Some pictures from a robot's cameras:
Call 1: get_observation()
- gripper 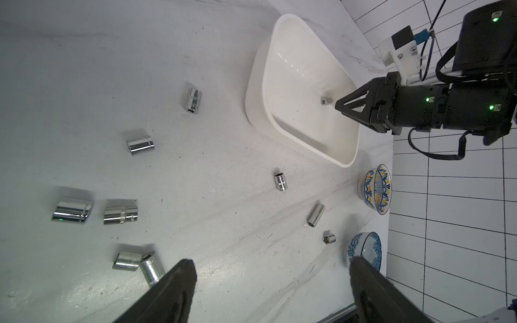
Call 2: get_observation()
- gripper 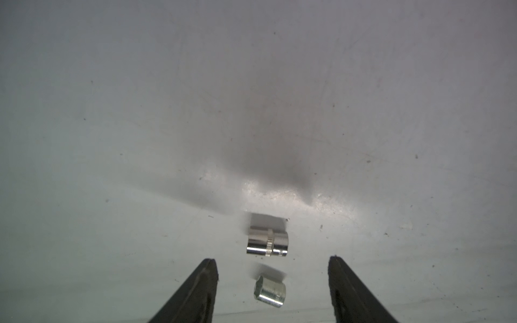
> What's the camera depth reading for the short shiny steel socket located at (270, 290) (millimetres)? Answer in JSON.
{"estimate_mm": 134}
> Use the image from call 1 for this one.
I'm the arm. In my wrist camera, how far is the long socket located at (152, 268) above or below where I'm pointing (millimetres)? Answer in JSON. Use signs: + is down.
{"down_mm": 93}
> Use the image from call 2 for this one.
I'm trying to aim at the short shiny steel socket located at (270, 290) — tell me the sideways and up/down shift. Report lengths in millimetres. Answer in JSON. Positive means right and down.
{"right_mm": 4, "down_mm": 53}
